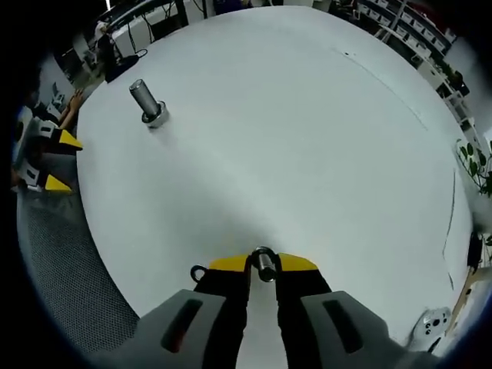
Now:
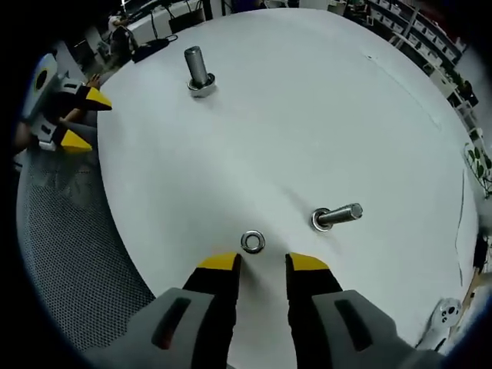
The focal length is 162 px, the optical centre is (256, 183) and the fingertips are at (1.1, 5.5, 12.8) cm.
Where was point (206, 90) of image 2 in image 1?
[159, 120]
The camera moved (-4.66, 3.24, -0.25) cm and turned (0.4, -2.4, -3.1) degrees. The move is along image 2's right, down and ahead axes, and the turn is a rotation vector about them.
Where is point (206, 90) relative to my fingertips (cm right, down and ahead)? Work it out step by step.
In image 1: (159, 120)
Lens distortion: too large to triangulate
Estimated depth ≈ 16.8 cm
Right of the camera ≈ -6.2 cm
Down from the camera ≈ -11.4 cm
Offset = (right, down, depth) - fingertips = (-6.2, -11.4, 16.8) - (1.1, 5.5, 12.8) = (-7.3, -16.9, 4.0) cm
Between the fingers? no
